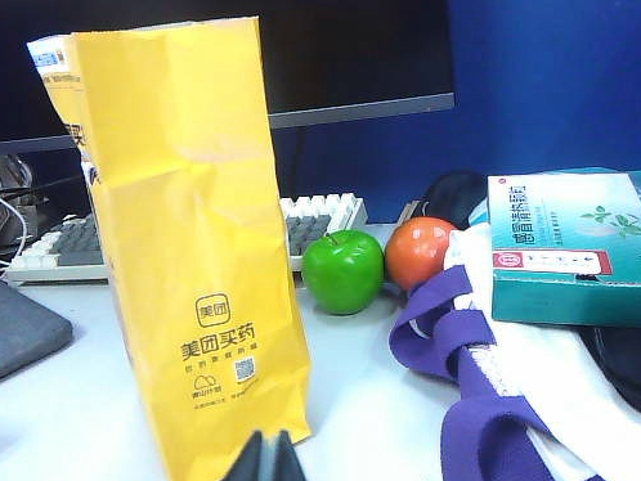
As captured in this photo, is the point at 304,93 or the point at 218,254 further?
the point at 304,93

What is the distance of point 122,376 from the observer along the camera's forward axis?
0.524 m

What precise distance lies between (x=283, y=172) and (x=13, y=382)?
15.52 inches

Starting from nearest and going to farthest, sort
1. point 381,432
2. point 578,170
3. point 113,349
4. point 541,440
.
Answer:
point 541,440, point 381,432, point 113,349, point 578,170

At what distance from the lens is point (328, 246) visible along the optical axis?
1.806 feet

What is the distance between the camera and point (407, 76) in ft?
1.848

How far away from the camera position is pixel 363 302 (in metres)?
0.554

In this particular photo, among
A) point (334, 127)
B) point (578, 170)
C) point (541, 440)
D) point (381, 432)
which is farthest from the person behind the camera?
point (334, 127)

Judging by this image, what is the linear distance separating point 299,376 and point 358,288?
0.174m

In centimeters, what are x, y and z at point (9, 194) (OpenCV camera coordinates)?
(-41.6, -6.1, 78.8)

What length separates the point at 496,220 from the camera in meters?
0.423

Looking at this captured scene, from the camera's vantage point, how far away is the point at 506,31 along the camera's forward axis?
2.089 ft

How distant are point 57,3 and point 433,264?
1.581 ft

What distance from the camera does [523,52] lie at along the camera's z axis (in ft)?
2.105

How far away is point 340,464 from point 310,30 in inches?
15.58

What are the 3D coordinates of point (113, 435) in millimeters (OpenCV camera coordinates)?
(-154, 146, 448)

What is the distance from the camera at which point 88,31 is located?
24.67 inches

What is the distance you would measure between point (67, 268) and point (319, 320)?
34.8 centimetres

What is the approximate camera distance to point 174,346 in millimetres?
329

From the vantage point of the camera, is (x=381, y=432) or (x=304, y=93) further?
(x=304, y=93)

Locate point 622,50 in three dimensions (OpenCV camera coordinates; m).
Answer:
(0.321, -0.202, 0.616)

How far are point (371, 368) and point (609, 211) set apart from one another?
0.701 feet

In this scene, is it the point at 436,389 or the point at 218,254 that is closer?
the point at 218,254
